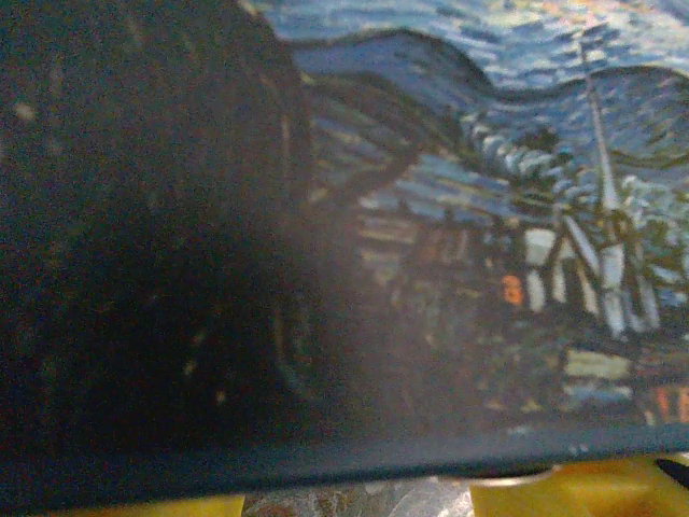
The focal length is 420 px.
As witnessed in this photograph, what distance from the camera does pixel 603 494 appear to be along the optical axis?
2.26 inches
